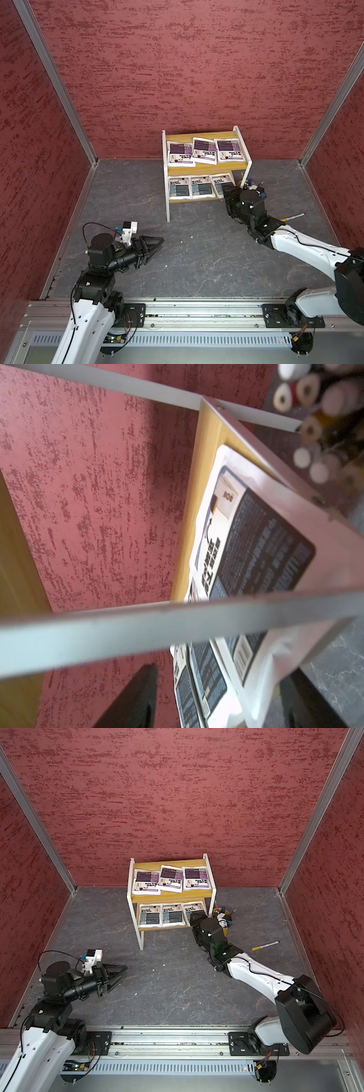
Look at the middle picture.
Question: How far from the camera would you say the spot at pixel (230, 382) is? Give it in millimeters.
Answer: 371 mm

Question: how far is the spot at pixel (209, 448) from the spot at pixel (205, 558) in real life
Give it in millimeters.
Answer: 89 mm

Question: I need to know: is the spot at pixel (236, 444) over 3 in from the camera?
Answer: yes

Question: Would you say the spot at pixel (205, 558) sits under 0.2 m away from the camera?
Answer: yes

